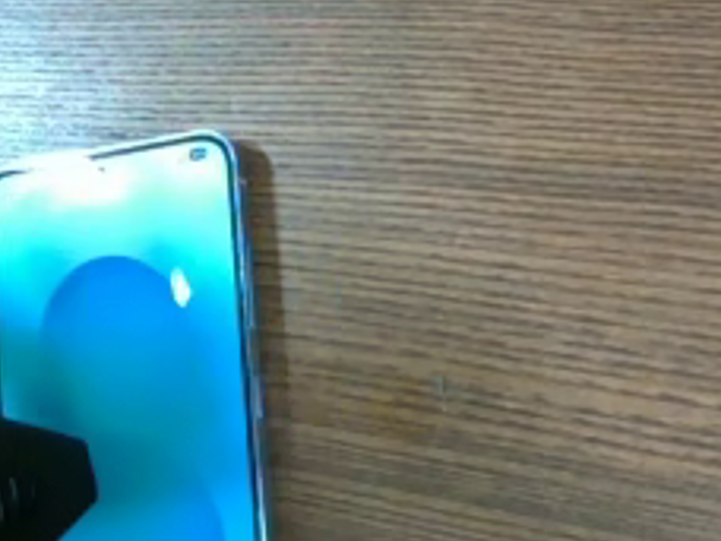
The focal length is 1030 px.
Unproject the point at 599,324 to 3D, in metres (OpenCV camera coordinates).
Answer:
(0.049, 0.012, 0.223)

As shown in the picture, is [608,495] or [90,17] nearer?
[608,495]

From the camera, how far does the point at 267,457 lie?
0.236 metres

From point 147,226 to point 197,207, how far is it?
1.4 cm

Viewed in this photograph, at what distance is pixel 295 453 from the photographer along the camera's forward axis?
235mm

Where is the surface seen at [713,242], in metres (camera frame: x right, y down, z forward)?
(0.070, -0.005, 0.219)

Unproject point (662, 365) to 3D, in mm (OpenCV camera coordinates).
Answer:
(61, 20, 219)

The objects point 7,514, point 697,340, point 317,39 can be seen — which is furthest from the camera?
point 317,39

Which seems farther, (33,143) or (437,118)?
(33,143)

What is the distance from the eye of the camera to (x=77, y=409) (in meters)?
0.242

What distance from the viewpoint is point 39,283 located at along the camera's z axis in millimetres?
247

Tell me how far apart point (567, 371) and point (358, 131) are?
7.1 cm

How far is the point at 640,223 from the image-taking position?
0.731 feet

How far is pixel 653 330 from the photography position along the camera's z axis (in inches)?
8.66

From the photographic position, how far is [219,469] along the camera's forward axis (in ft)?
0.761

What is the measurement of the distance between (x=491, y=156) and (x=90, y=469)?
111mm

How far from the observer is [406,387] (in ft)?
0.756

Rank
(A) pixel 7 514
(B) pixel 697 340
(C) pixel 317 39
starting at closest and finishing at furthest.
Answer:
1. (A) pixel 7 514
2. (B) pixel 697 340
3. (C) pixel 317 39

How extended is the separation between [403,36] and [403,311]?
0.061 m

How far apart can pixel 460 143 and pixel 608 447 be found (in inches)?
2.86

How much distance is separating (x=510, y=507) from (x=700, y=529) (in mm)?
38

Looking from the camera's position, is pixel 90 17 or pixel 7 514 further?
pixel 90 17

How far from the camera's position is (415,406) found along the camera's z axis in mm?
229
